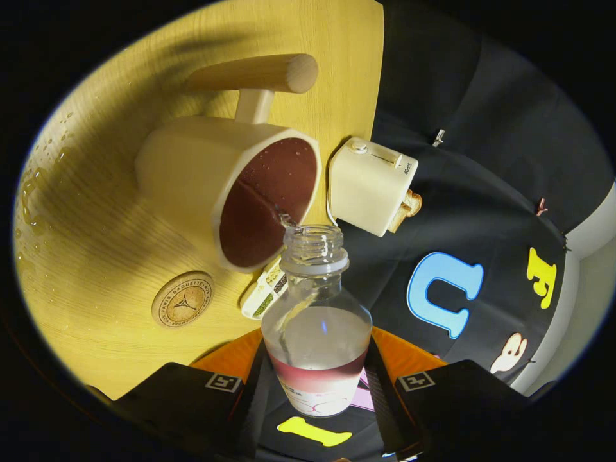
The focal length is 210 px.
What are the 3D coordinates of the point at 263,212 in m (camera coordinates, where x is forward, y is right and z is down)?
(0.125, -0.027, -0.013)

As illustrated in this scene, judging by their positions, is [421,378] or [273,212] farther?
[273,212]

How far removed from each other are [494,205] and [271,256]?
1.09m

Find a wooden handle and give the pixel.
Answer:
(255,74)

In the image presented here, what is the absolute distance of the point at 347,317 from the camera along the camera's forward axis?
94 millimetres

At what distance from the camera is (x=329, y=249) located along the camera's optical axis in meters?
0.09

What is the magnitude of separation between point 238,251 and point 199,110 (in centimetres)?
12.9

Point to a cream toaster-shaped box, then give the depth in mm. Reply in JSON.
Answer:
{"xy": [371, 186], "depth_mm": 361}

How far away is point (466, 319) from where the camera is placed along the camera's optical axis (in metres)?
0.52

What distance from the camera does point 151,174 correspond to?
2.88 inches

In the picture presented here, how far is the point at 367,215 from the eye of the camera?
17.28 inches

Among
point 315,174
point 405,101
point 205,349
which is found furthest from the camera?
point 405,101

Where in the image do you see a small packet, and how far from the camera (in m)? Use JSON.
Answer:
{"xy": [265, 292], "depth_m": 0.347}

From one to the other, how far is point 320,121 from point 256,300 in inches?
13.96

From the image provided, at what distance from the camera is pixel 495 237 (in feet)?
2.07

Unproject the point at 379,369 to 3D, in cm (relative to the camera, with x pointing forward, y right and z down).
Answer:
(7.7, 3.4, 7.8)

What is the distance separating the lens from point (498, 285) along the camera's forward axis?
0.55 meters

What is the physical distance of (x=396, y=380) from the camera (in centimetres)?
6.1

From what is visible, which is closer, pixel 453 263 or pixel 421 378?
pixel 421 378

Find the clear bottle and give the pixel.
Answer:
(316, 321)

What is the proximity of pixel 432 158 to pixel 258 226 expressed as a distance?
1.04 m

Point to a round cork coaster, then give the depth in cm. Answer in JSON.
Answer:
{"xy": [183, 298], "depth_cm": 19.0}

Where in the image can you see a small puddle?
[34,192]
